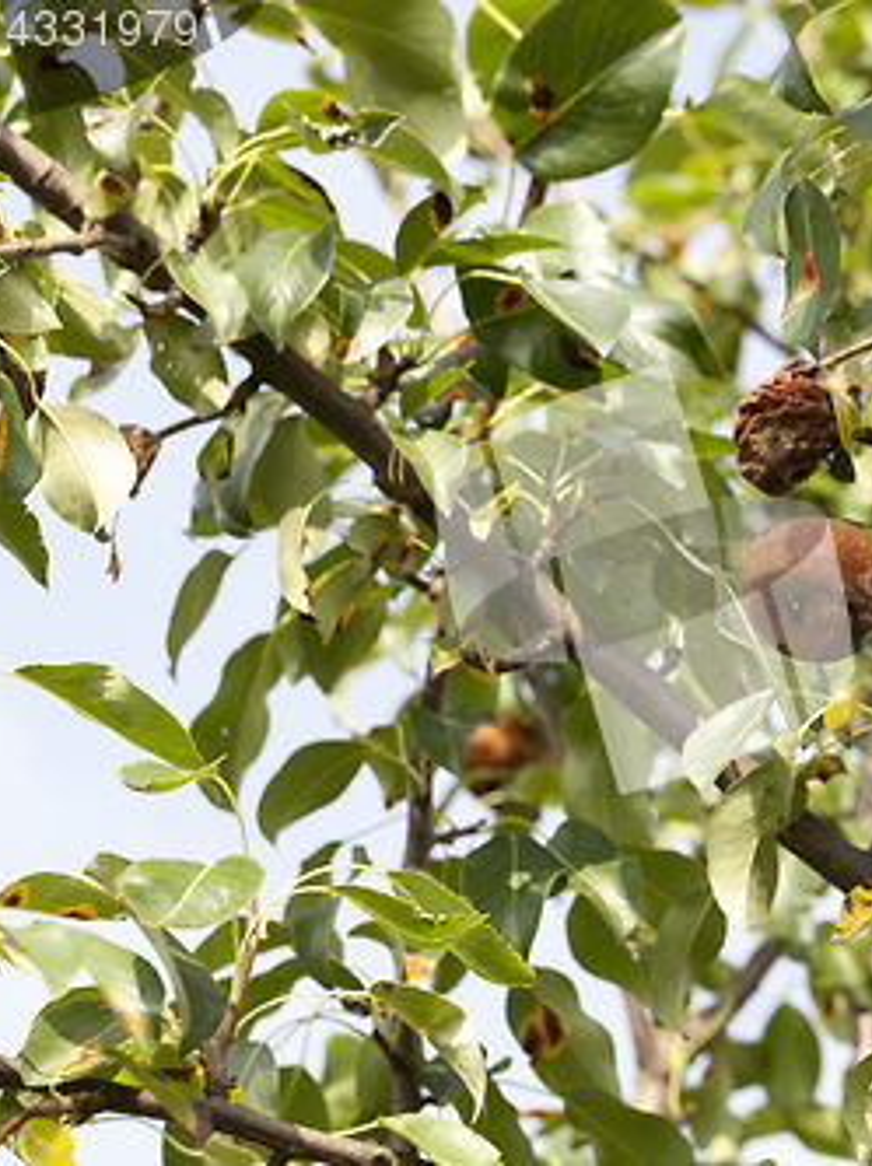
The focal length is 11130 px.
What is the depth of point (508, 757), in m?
4.373
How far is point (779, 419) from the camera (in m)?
3.369
